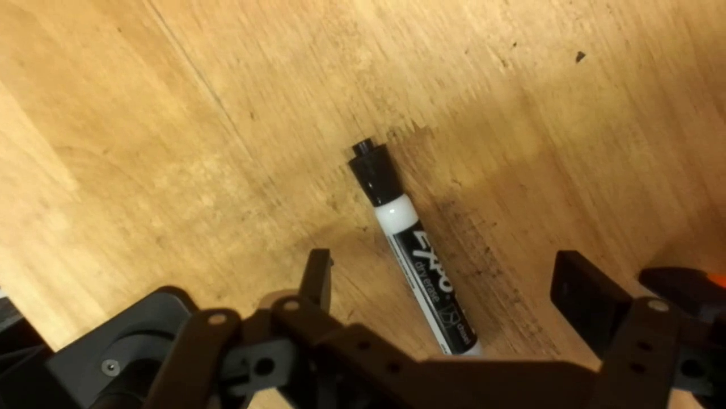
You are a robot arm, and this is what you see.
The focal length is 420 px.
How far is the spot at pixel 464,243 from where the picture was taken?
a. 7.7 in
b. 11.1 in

a

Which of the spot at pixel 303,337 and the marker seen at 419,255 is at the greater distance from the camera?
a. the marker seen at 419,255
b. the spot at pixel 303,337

a

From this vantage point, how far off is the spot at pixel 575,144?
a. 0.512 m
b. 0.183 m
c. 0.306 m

b

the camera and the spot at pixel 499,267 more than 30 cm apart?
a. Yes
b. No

b

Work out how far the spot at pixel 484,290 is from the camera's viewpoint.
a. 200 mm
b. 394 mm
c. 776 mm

a

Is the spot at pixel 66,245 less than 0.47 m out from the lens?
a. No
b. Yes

b

